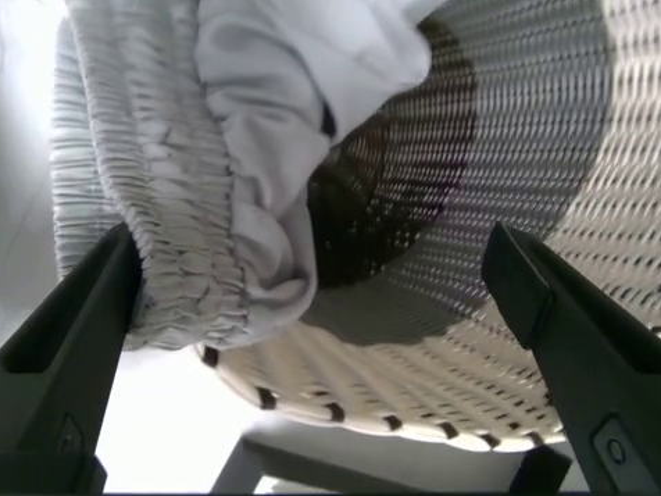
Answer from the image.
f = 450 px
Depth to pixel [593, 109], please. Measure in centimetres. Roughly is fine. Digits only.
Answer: 50
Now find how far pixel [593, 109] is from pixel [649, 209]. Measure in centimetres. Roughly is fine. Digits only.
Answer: 14
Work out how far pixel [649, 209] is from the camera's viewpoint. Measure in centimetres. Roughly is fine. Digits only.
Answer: 42
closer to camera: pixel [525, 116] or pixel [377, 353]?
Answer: pixel [377, 353]
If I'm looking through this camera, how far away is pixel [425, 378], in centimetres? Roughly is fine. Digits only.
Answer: 32
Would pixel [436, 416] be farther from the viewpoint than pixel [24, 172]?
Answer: no
